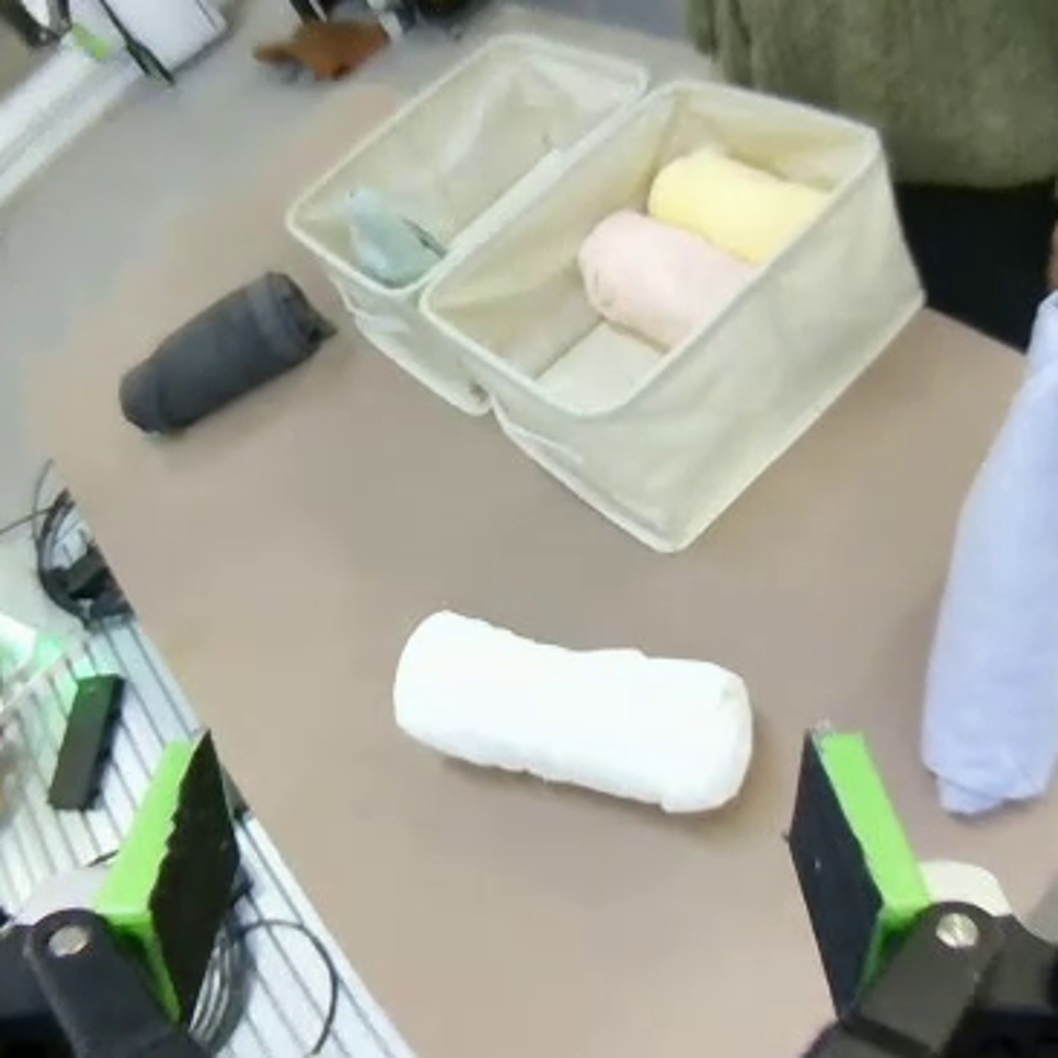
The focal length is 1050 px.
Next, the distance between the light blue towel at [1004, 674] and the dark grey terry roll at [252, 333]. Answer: 70.8 centimetres
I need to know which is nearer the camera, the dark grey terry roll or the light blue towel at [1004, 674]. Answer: the light blue towel
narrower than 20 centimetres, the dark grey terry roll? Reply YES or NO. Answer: YES
